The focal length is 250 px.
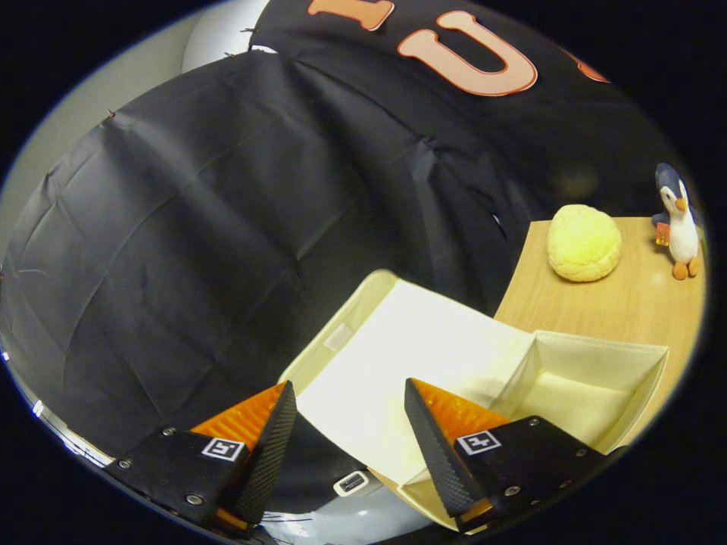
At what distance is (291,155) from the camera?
603mm

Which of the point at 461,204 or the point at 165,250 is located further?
the point at 461,204

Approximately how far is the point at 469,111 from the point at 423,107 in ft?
0.512

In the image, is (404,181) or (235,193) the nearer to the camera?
(235,193)

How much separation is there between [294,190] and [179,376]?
0.629 metres

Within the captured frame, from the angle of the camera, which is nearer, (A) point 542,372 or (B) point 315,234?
(A) point 542,372

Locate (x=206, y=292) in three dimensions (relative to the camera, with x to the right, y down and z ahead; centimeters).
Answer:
(-36.3, 5.0, 49.3)

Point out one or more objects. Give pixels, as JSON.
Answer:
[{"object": "wooden table", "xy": [621, 303]}, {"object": "cream storage box", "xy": [602, 389]}, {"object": "small penguin toy", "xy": [679, 224]}, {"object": "yellow round plush", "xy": [583, 243]}]

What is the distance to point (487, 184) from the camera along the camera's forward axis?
2.457ft

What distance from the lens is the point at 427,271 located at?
0.803m

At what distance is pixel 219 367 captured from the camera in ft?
1.598

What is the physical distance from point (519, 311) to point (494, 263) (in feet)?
1.539

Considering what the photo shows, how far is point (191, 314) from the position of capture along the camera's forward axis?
471 millimetres

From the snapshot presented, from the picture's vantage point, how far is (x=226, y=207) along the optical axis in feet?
1.717

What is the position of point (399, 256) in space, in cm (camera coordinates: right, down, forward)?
(10.9, -5.4, 74.3)

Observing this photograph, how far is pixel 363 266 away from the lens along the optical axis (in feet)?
2.227

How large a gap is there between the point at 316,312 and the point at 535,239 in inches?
24.06

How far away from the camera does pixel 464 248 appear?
83.2 cm
